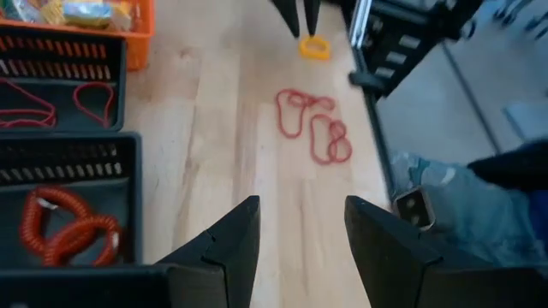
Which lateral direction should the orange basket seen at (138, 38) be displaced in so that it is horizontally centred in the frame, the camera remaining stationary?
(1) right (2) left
1

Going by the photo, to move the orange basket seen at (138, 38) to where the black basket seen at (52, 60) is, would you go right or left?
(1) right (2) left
2

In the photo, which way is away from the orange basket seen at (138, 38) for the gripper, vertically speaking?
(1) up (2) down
2

